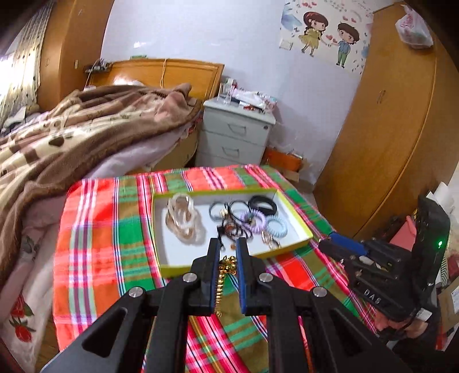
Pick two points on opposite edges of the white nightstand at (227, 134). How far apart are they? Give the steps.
Actual size ~ 38.2 cm
Edge pixels: (200, 131), (267, 140)
Size in pixels = sqrt((267 - 200)**2 + (140 - 131)**2) = 68 px
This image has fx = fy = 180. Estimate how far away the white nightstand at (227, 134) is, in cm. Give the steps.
Depth = focal length * actual size / size in pixels = 180 * 38.2 / 68 = 101.1 cm
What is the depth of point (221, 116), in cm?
89.0
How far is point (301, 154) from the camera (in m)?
1.373
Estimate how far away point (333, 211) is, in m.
1.071
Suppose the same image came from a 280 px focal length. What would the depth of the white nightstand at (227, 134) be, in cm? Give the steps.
Depth = focal length * actual size / size in pixels = 280 * 38.2 / 68 = 157.3 cm
